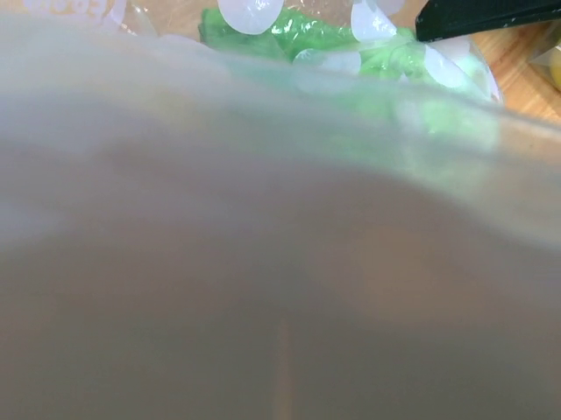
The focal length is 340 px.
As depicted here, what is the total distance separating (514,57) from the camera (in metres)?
0.325

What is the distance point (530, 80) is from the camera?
327 mm

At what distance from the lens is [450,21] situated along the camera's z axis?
15.3 centimetres

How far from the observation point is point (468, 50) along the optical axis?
16.9 cm

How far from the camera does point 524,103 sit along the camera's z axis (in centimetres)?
31.6
